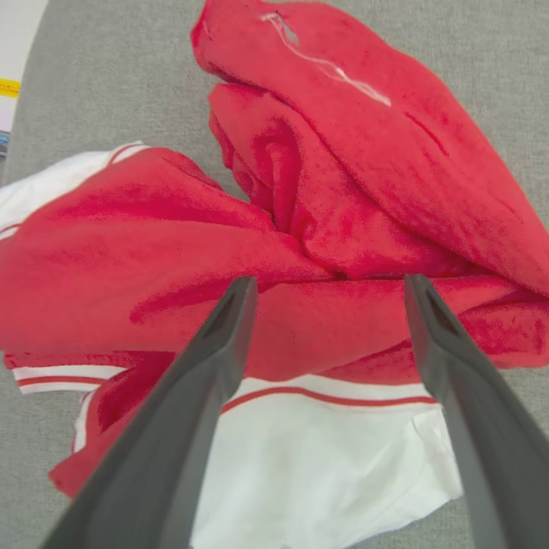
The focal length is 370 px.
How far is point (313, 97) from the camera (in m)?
0.127
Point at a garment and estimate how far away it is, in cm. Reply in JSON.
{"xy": [374, 180], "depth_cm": 13.1}
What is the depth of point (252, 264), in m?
0.126
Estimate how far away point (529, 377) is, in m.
0.174
